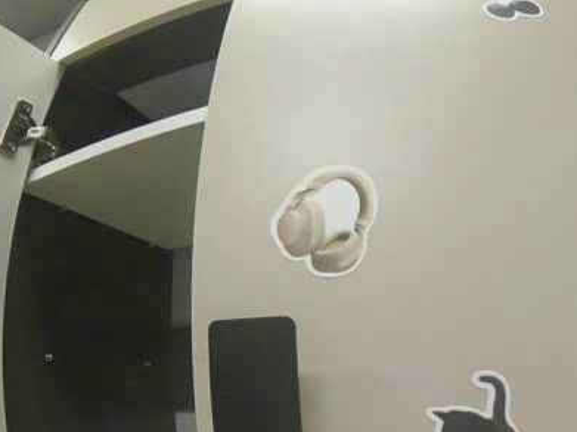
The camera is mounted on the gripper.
From this vantage point, how far off is the spot at pixel x=260, y=236, in inches?
9
depth check: the spot at pixel x=310, y=398 beyond the spot at pixel x=132, y=40? (Y/N)
N
Roughly how far is the spot at pixel x=28, y=263 from the spot at pixel x=59, y=426 in the actual scene, in inches?
7
What distance separates the spot at pixel x=574, y=117 from the camera, in inches?
8
Give the depth of the spot at pixel x=195, y=3 relative to the camera. In inches, please.
16
How far away from the viewer does the spot at pixel x=28, y=263 sit, in inches?
16
is the camera less than 6.2 inches away from the spot at pixel x=59, y=426
(Y/N)
N
